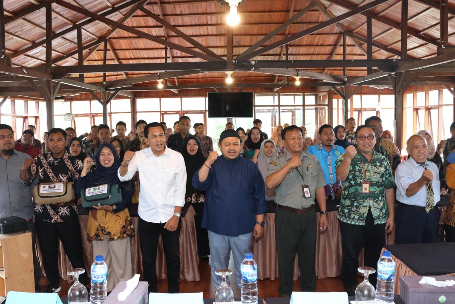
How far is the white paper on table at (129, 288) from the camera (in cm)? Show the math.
Edge pixels: (137, 273), (120, 300)
Physical size: about 13.1 cm
Size in pixels = sqrt((137 - 120)^2 + (300 - 273)^2) = 32 px
Focal length: about 340 px
Distance from the camera = focal length * physical size / size in pixels = 340 * 13.1 / 32 = 139.2 cm
